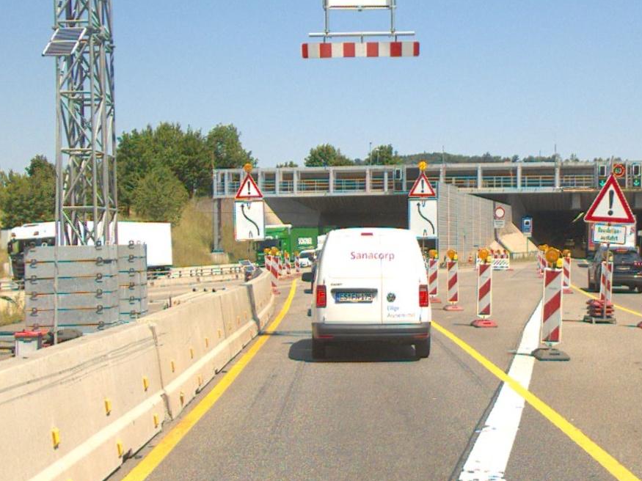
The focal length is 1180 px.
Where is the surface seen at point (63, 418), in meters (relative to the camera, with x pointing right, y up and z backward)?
(-1.58, -1.05, -7.43)

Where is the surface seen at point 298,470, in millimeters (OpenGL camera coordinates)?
(-155, -1577, -8534)

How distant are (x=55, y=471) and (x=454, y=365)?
375 inches

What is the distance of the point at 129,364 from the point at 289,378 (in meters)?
5.17

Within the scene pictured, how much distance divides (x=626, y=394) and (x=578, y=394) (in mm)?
528

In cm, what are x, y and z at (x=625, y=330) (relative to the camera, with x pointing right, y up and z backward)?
(603, -170, -2309)

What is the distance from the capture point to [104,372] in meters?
8.68

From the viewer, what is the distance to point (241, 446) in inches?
383

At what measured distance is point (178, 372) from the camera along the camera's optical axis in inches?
465

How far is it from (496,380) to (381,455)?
5.23 metres

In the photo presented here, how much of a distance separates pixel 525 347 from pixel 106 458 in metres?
11.4

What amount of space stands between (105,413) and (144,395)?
149cm

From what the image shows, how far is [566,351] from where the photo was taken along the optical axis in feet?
58.7

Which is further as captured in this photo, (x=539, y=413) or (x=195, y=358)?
(x=195, y=358)

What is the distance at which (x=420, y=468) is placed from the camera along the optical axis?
835 cm

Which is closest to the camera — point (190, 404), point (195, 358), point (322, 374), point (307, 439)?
point (307, 439)

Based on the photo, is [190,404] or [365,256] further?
[365,256]

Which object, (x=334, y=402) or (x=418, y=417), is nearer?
(x=418, y=417)

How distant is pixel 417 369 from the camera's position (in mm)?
15391

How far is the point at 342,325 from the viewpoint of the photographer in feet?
53.6

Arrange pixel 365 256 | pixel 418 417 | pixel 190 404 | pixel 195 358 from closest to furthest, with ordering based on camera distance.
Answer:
1. pixel 418 417
2. pixel 190 404
3. pixel 195 358
4. pixel 365 256

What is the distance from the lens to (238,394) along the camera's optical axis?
1297 cm

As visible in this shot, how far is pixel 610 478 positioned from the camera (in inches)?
314
